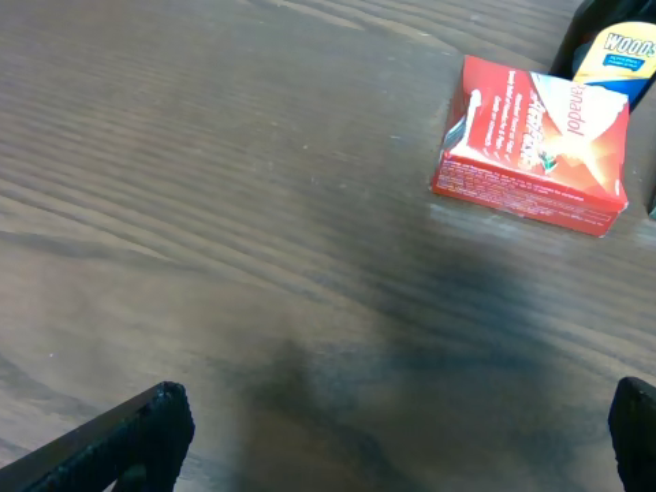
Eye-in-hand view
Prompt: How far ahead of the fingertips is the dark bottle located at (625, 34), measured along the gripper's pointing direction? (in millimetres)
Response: 154 mm

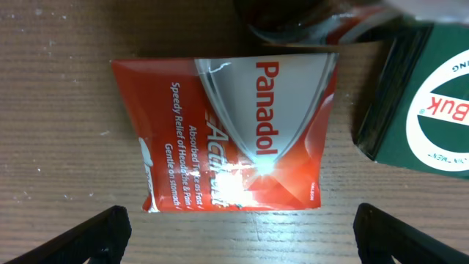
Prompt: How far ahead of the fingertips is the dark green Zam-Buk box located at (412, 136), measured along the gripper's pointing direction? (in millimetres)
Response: 24 mm

